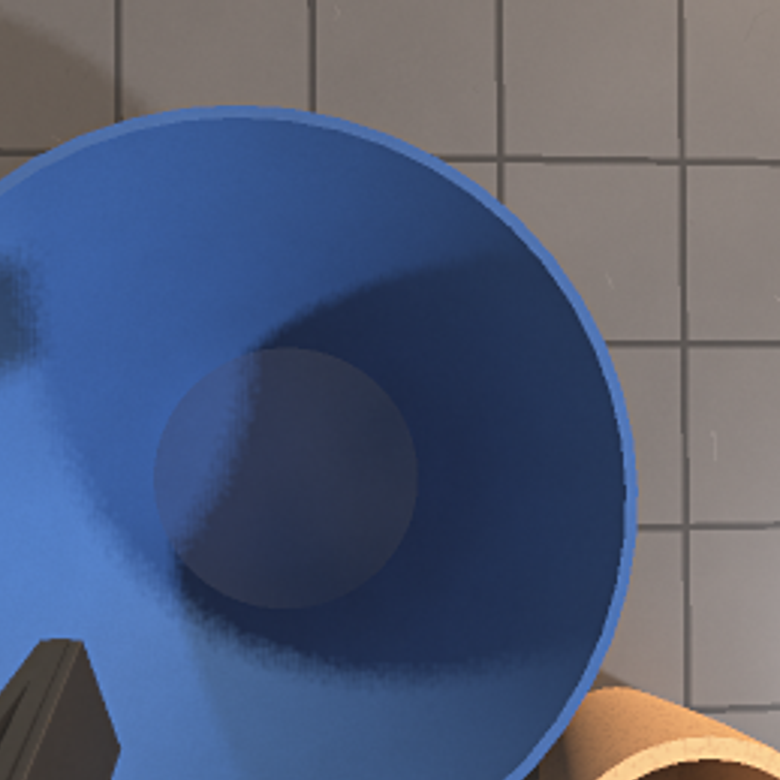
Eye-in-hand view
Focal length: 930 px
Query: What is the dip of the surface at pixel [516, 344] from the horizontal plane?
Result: 59 deg
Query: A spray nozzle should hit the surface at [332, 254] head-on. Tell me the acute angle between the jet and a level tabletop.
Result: 31 deg
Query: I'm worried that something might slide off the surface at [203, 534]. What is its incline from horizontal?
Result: 0 deg
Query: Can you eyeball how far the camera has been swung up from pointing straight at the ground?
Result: 1 deg
